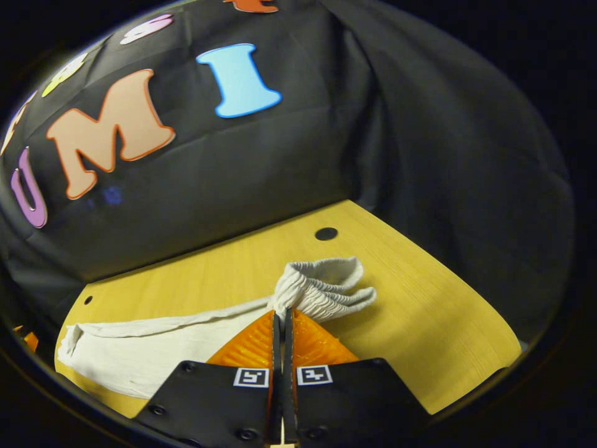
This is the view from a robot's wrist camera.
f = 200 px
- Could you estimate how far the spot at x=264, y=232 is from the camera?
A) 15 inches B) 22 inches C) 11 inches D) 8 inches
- B
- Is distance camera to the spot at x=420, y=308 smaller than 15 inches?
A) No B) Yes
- B
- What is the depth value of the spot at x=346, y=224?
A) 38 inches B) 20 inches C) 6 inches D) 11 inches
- B
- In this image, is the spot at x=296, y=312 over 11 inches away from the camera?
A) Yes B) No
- B
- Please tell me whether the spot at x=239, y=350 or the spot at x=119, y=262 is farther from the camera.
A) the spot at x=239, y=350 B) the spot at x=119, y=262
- B
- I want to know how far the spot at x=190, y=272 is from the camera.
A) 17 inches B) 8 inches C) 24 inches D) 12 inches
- A
